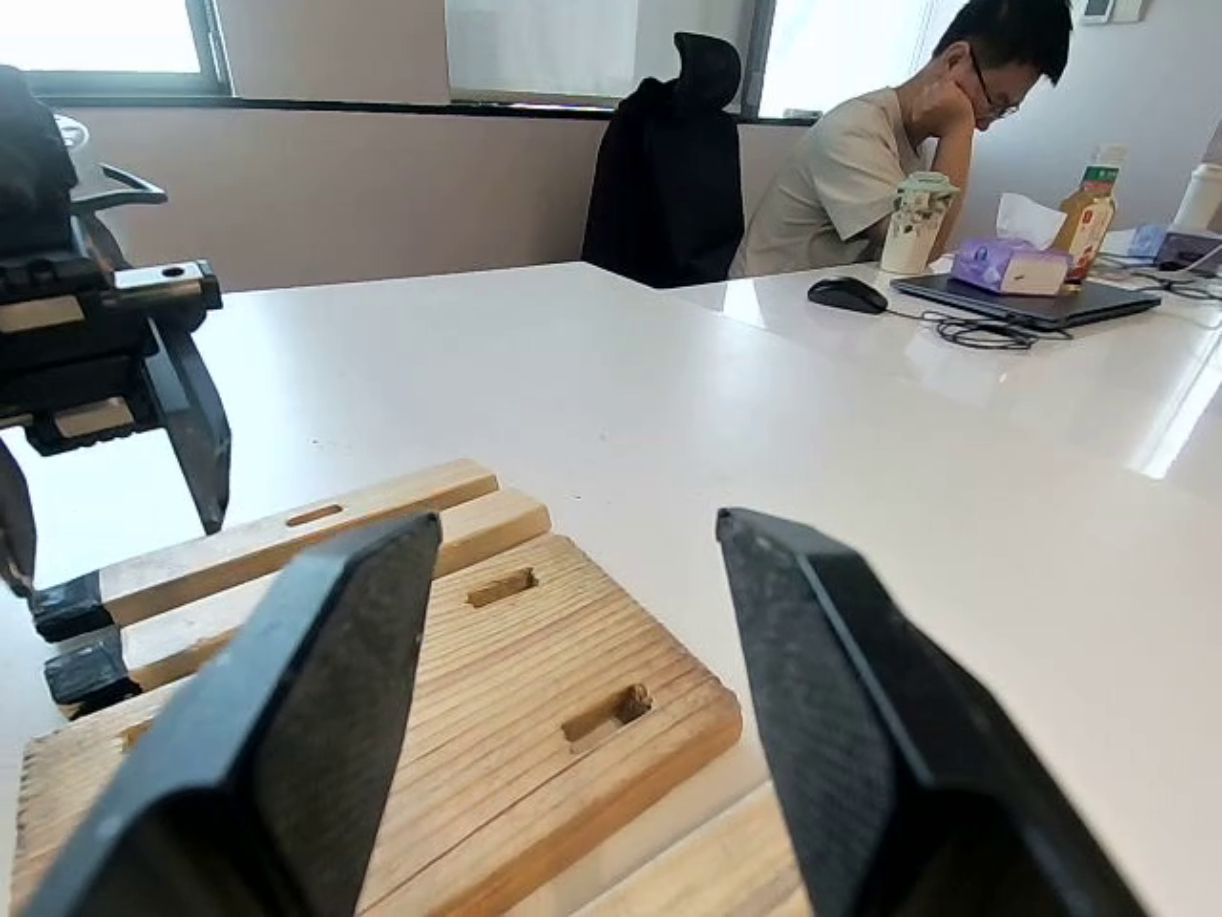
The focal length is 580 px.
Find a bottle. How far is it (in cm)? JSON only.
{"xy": [1089, 209], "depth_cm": 76.0}
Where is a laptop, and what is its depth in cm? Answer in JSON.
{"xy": [957, 295], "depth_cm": 73.0}
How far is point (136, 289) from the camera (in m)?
0.198
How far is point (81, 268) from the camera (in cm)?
18.6
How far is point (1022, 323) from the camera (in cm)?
66.4
